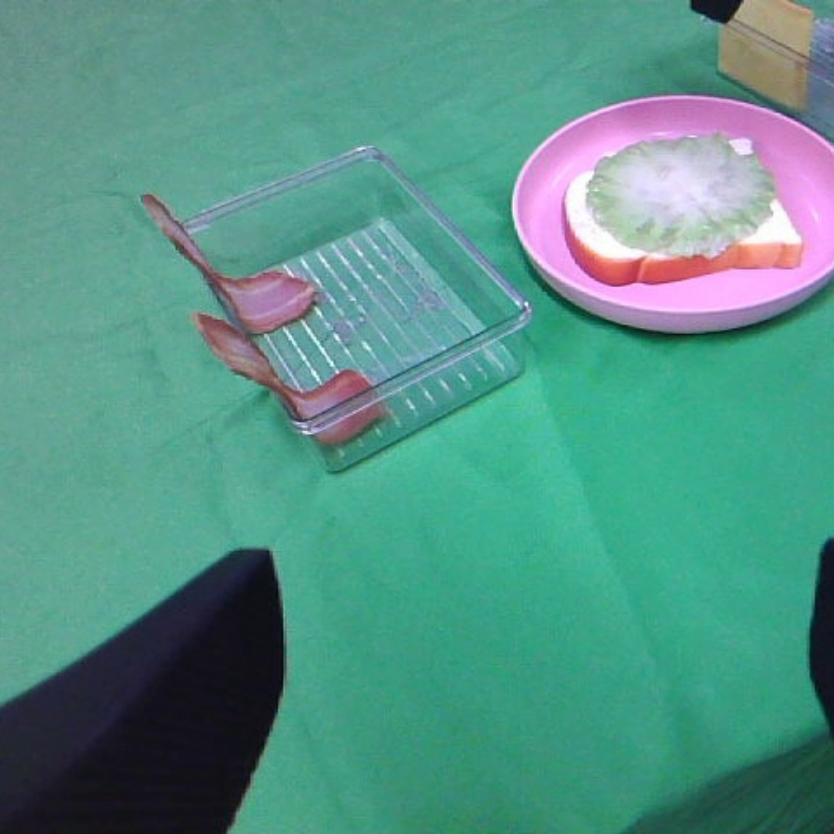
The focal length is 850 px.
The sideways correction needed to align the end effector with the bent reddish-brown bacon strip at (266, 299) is 16.3 cm left.
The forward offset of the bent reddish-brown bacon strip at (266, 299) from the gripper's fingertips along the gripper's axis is 40.8 cm.
